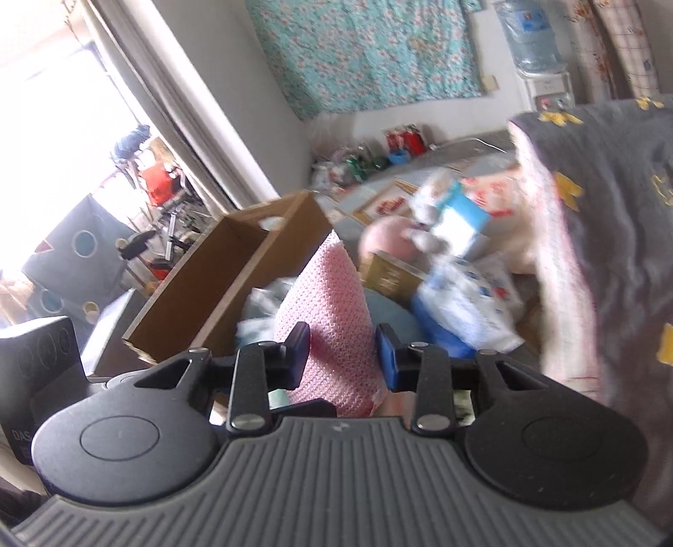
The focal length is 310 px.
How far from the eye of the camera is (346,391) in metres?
0.120

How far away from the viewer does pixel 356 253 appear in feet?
1.900

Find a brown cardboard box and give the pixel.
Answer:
(235,268)

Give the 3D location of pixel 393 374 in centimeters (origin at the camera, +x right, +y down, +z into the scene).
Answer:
(1.6, 3.7, 9.5)

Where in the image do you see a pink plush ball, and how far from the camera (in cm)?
(389, 242), 43.4 cm

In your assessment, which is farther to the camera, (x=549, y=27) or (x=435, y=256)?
(x=549, y=27)

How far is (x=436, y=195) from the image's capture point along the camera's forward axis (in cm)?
50.1

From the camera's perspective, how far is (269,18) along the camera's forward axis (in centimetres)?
162.8

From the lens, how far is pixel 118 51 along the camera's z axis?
4.217 feet

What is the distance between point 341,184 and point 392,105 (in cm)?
61.5

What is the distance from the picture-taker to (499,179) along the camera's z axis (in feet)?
1.444

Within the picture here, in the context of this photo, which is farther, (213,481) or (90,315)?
(90,315)

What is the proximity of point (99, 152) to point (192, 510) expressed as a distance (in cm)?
337.4

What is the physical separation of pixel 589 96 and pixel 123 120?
3829 millimetres

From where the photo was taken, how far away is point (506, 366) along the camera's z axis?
0.260 feet

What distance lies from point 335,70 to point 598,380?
2070 millimetres

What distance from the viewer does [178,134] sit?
1.670 meters

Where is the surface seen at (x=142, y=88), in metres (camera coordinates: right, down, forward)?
(-1.225, -1.035, 1.452)

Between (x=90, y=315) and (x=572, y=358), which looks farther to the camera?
(x=90, y=315)
